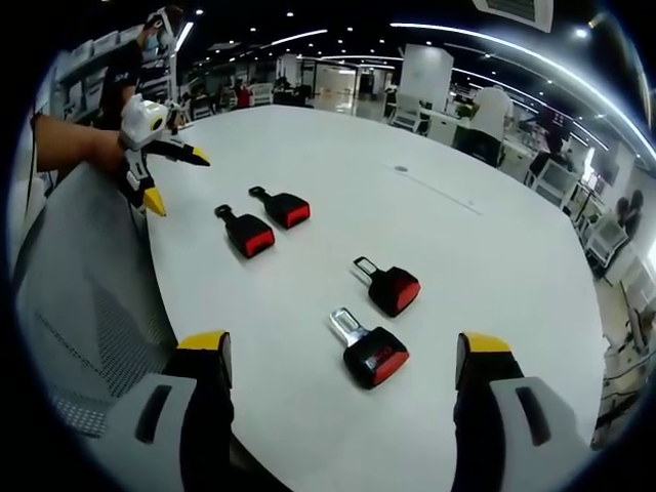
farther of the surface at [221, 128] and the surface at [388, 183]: the surface at [221, 128]
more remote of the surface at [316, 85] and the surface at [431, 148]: the surface at [316, 85]
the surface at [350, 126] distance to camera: 108.1cm
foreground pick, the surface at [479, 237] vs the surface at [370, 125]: the surface at [479, 237]
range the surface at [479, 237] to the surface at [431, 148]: 79.9cm
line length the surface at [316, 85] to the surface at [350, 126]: 531.2cm
